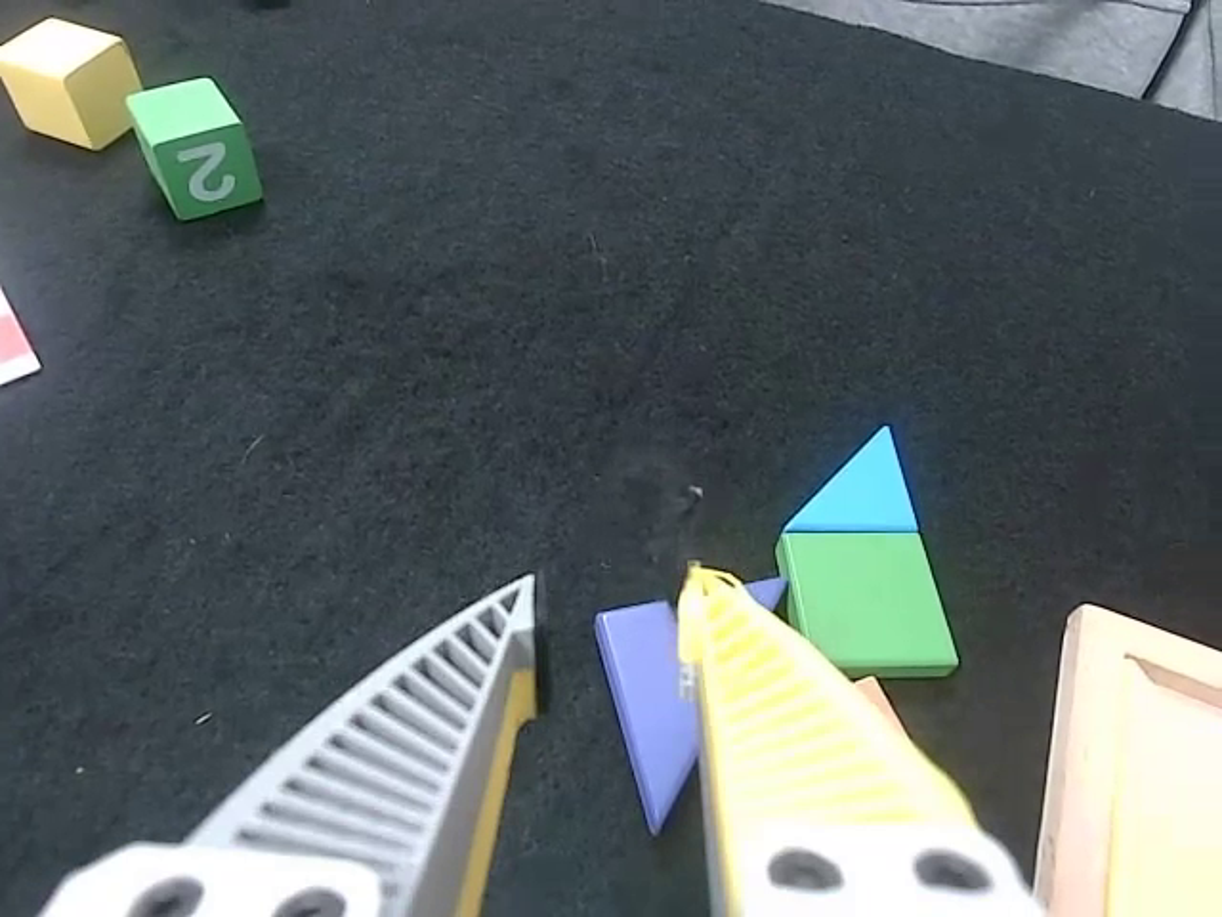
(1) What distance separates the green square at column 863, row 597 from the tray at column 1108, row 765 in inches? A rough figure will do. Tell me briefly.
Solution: 2 in or so.
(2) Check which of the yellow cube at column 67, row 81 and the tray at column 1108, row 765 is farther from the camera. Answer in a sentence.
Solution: The yellow cube lies farther out.
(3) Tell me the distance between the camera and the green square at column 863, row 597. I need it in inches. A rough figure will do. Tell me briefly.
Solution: Close to 8 in.
